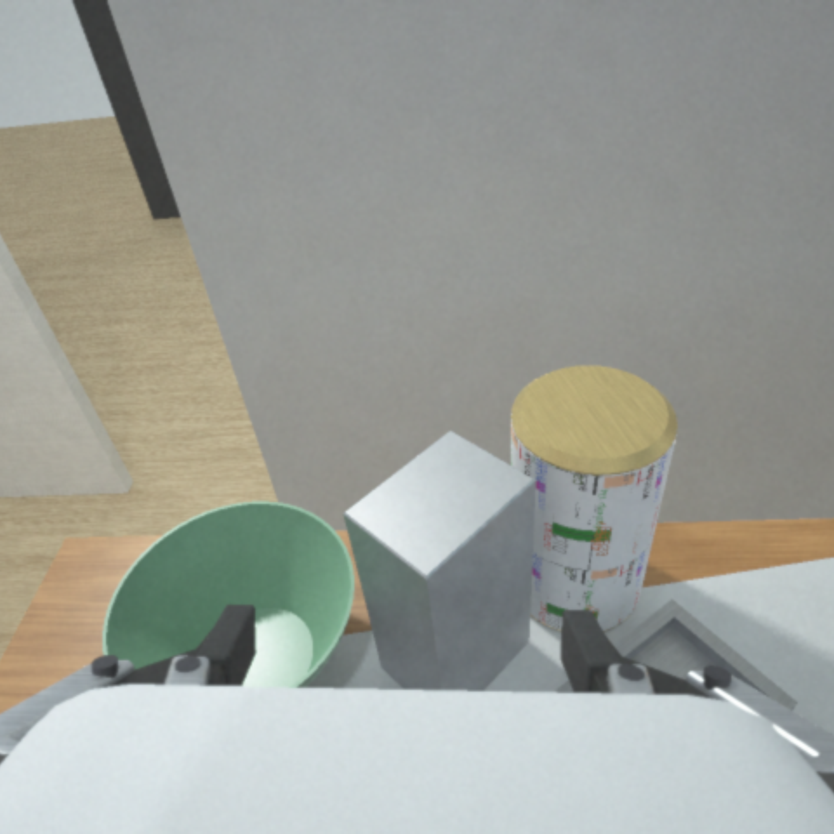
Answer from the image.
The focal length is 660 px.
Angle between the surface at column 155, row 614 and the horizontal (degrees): 63 degrees
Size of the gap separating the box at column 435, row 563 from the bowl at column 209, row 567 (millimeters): 6 millimetres
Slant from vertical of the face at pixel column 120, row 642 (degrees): 21 degrees
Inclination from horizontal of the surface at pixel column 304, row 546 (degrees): 64 degrees
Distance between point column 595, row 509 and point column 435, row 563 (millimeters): 76 millimetres
